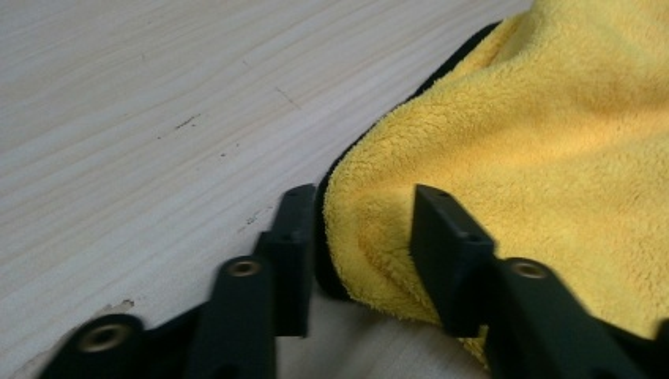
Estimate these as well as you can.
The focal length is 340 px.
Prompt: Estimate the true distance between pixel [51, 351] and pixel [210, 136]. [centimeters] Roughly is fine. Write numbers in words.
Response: nine centimetres

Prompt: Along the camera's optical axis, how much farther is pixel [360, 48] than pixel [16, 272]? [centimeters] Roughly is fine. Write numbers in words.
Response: seven centimetres

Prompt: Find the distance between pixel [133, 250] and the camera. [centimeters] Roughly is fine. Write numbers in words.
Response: twelve centimetres

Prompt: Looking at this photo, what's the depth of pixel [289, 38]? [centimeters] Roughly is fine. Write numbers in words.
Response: nineteen centimetres

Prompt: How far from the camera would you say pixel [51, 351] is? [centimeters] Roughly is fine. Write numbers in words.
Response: eleven centimetres

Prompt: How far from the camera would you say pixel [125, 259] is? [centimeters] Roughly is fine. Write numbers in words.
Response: twelve centimetres

